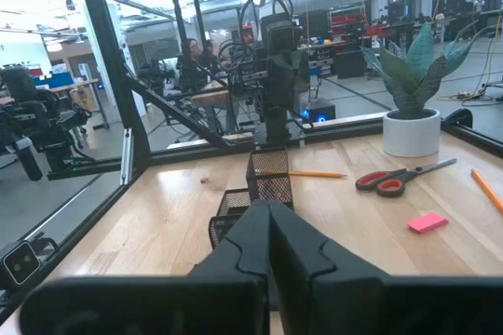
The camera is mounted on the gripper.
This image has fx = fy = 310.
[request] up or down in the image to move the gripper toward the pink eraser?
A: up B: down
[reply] B
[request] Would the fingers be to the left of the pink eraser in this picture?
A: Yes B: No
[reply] A
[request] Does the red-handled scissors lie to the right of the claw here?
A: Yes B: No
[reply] A
